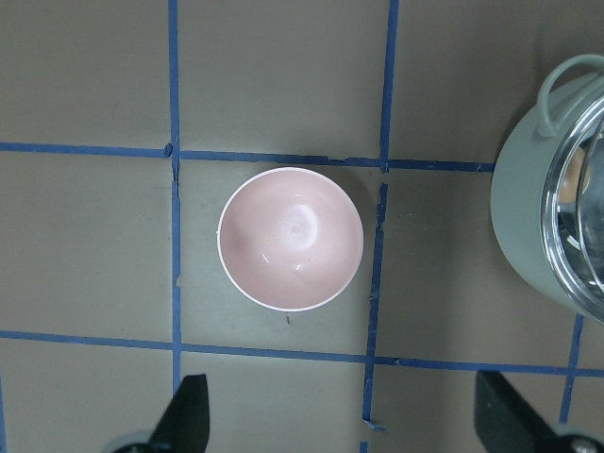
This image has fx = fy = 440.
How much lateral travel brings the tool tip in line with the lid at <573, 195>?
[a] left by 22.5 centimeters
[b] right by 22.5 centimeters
b
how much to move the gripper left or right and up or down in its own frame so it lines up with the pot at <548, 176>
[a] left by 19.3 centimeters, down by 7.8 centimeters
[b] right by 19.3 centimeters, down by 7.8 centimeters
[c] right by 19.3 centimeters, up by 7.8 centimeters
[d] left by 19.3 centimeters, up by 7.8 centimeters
c
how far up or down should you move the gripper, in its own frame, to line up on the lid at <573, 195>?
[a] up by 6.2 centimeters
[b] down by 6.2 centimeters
a
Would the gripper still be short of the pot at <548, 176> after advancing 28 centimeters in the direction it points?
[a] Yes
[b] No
b
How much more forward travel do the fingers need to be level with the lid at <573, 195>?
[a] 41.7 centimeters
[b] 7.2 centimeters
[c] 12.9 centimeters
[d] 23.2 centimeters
d
